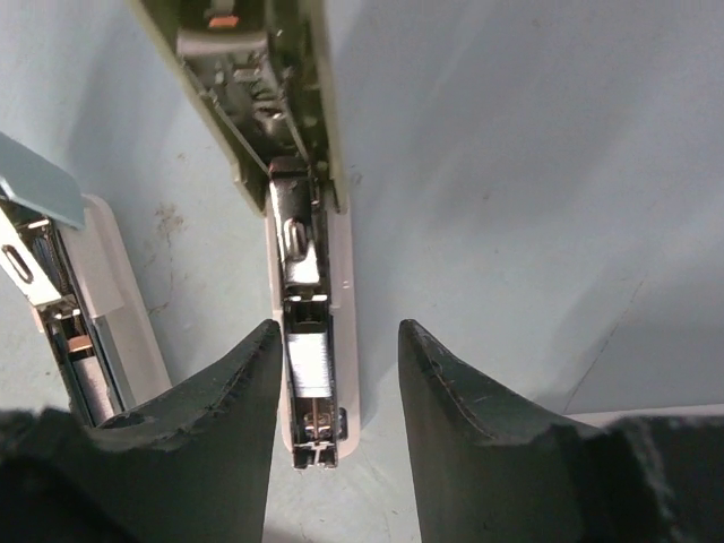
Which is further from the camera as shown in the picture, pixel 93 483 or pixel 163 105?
pixel 163 105

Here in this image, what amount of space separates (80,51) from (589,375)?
22.1cm

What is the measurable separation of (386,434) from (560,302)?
82 millimetres

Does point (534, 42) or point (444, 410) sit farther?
point (534, 42)

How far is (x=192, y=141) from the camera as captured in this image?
173 mm

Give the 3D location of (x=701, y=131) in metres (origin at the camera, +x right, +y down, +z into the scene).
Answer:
(0.118, -0.049, 0.173)

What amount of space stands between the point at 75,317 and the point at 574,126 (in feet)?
0.596

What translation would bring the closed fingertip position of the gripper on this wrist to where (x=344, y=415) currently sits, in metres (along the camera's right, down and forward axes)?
(0.001, 0.034, 0.026)

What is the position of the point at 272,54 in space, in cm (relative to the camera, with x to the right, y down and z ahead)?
(-1.4, -3.4, 7.5)

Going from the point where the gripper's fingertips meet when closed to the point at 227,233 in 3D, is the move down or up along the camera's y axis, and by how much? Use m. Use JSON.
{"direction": "up", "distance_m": 0.032}

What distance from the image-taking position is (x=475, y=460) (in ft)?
0.208

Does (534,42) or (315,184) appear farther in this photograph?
(534,42)

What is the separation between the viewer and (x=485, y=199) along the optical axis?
17.6cm

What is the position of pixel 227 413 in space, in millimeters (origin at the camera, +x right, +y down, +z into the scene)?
(-23, 24, 82)

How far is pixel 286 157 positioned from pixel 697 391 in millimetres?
175

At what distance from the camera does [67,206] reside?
5.86 inches

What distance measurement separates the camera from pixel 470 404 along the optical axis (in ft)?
0.275

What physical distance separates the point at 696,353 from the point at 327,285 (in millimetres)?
142

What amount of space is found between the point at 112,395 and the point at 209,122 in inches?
4.29

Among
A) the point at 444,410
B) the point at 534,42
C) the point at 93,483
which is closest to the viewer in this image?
the point at 93,483

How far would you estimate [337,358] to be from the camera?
0.582ft

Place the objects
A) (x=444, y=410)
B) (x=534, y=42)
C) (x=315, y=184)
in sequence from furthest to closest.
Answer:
(x=534, y=42) → (x=315, y=184) → (x=444, y=410)

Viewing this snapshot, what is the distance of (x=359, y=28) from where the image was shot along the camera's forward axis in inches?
6.59

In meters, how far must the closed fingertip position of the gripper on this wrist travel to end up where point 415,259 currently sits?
0.046

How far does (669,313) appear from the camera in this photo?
0.600 ft

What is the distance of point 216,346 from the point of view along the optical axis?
0.184 m

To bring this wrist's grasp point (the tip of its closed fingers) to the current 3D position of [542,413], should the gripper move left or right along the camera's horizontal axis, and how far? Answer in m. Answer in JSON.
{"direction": "right", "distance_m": 0.037}
